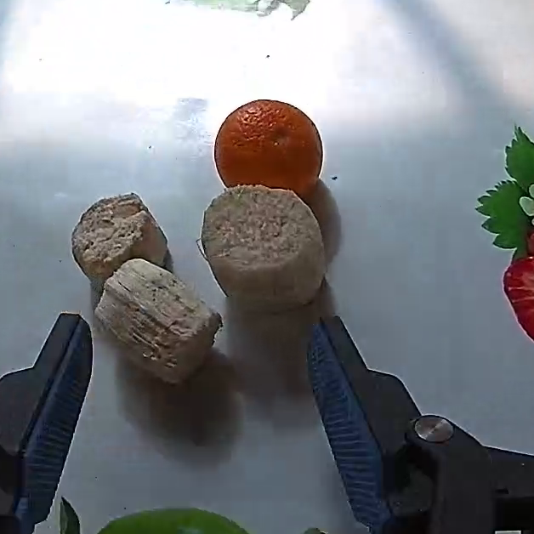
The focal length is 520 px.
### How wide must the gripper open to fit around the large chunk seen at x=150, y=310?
24 millimeters

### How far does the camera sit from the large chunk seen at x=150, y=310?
135 millimeters

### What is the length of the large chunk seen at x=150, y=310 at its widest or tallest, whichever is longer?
35 millimeters

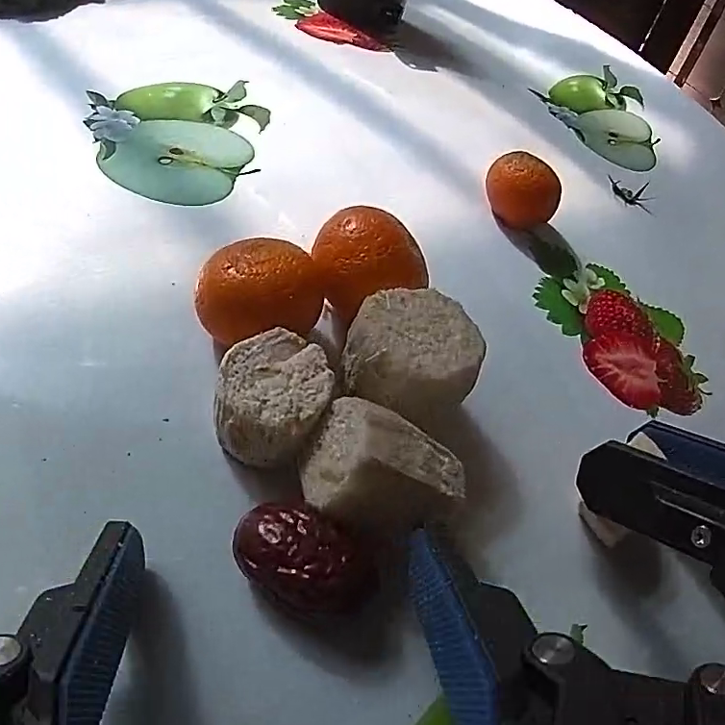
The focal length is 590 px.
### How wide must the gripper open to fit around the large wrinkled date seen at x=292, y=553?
21 millimeters

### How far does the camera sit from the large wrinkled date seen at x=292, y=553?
117 millimeters

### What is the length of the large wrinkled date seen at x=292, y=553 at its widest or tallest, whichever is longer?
31 millimeters

